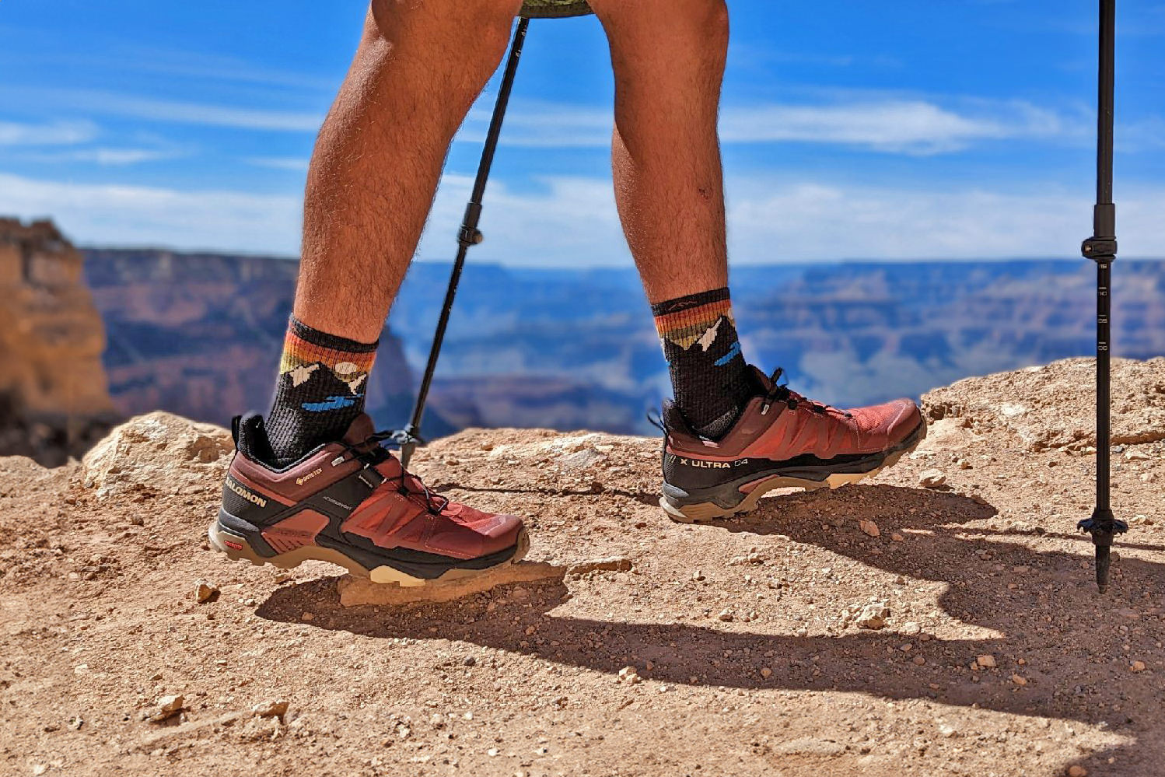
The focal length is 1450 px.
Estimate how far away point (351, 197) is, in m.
1.232
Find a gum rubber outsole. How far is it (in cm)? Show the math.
Position in the image: (350, 563)
Edge pixels: (212, 547), (522, 558)
Apparent size = √((522 − 212)² + (558 − 547)²) = 310 px
Actual size ≈ 28.4 cm
Depth = focal length × actual size / apparent size = 1450 × 28.4 / 310 = 132.8 cm
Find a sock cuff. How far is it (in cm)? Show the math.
Position in the image: (324, 350)
Edge pixels: (283, 344), (376, 358)
Apparent size = √((376 − 283)² + (358 − 344)²) = 94 px
Actual size ≈ 8.1 cm
Depth = focal length × actual size / apparent size = 1450 × 8.1 / 94 = 124.9 cm
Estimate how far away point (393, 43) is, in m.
1.236
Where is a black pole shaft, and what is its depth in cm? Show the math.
Position in the image: (467, 234)
Edge pixels: (404, 465), (523, 18)
Apparent size = √((523 − 404)² + (465 − 18)²) = 463 px
Actual size ≈ 53.2 cm
Depth = focal length × actual size / apparent size = 1450 × 53.2 / 463 = 166.6 cm
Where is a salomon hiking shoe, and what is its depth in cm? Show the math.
Position in the image: (355, 514)
Edge pixels: (224, 486), (526, 549)
Apparent size = √((526 − 224)² + (549 − 486)²) = 309 px
Actual size ≈ 28.3 cm
Depth = focal length × actual size / apparent size = 1450 × 28.3 / 309 = 132.8 cm
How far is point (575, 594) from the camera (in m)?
1.332
